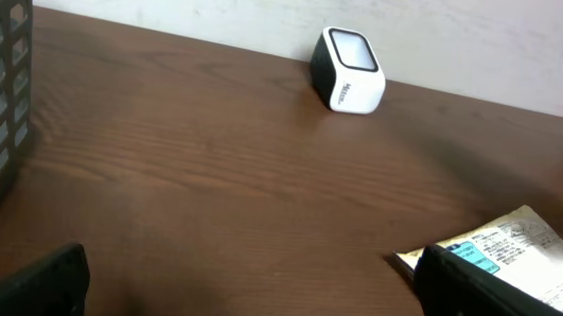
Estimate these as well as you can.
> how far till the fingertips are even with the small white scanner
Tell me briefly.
Roughly 15.8 inches.
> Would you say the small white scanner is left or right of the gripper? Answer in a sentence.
For the small white scanner, it's right.
